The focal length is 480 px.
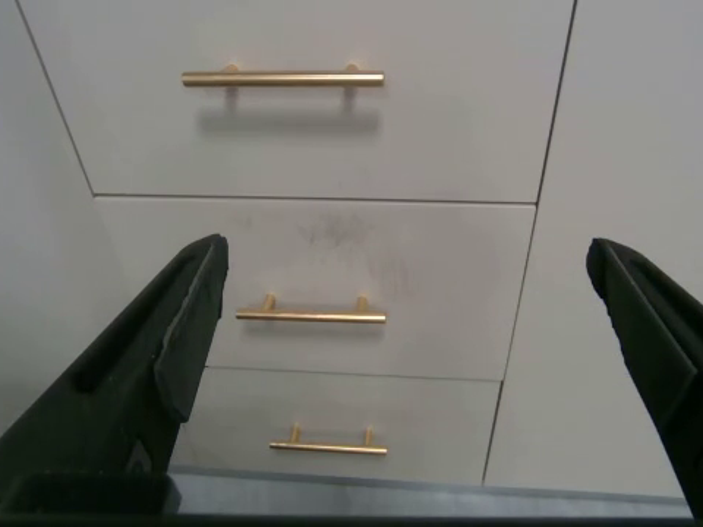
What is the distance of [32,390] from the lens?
0.643 metres

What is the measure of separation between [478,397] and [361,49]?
0.411m

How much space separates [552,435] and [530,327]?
0.203 m

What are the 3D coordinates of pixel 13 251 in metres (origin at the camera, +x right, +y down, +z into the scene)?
(-0.335, -0.012, 0.495)

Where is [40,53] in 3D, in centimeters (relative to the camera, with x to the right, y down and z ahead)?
(-23.1, -15.7, 36.9)

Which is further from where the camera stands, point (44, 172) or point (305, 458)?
point (305, 458)

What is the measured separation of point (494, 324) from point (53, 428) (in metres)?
0.466

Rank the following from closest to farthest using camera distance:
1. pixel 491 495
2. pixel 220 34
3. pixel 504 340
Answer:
pixel 220 34
pixel 504 340
pixel 491 495

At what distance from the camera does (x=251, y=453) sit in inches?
26.71

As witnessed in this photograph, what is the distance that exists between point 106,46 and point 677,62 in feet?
1.362

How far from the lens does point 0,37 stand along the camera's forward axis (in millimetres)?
366

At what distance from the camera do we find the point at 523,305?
0.476m

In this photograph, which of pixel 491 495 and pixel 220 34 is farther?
pixel 491 495

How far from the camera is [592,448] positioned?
2.024 ft

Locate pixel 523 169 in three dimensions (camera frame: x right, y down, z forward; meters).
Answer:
(0.142, -0.078, 0.390)

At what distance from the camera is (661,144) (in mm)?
368

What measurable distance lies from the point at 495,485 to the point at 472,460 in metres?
0.077

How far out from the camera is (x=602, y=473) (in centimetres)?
65.2

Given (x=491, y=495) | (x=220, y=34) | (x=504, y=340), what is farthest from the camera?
(x=491, y=495)

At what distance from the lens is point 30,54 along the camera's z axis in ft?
1.216

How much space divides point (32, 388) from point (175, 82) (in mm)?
488

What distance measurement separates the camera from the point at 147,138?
40.1 cm

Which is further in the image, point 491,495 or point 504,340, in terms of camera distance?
point 491,495
